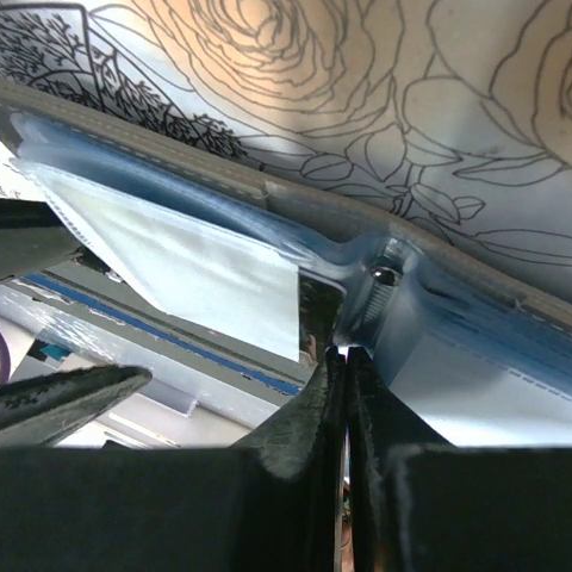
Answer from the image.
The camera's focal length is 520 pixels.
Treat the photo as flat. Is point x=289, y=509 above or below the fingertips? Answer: below
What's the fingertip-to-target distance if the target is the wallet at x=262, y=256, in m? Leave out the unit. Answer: 0.064
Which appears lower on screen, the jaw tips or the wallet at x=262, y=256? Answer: the jaw tips
